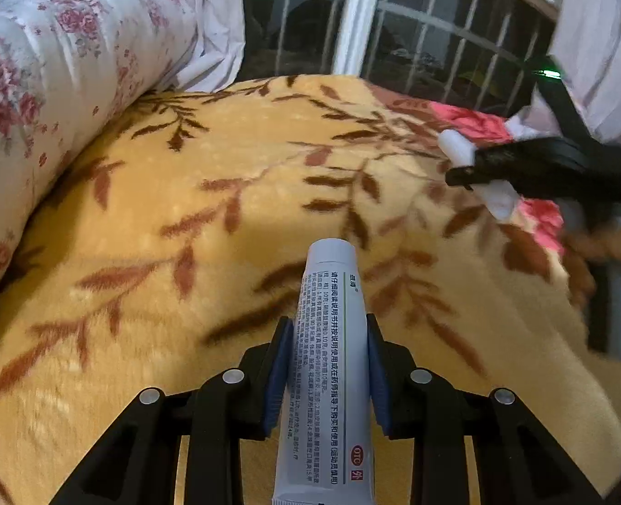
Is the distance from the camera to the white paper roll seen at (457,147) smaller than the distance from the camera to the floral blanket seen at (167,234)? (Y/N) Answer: N.
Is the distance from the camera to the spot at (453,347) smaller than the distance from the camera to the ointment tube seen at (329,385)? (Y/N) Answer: N.
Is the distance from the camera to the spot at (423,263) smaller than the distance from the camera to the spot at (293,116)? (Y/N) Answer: Y.
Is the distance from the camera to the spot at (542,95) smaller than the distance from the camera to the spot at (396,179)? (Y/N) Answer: Y.
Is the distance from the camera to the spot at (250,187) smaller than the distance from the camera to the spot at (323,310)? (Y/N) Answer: N.
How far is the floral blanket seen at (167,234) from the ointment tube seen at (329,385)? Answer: 165mm.
